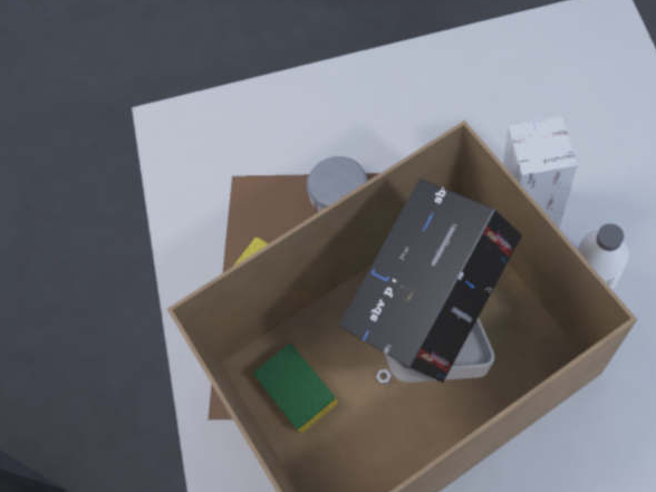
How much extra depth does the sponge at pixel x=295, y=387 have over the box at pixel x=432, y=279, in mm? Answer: Around 215 millimetres.
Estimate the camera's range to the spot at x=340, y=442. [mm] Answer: Around 1061 millimetres.
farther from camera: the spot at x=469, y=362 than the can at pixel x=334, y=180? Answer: Nope.
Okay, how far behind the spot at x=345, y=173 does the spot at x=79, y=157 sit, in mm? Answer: Around 1092 millimetres.
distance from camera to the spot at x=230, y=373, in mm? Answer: Around 1115 millimetres.
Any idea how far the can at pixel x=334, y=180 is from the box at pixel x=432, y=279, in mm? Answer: Around 360 millimetres.
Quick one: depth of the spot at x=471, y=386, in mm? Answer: Around 1067 millimetres.
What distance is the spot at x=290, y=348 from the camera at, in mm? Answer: Around 1086 millimetres.
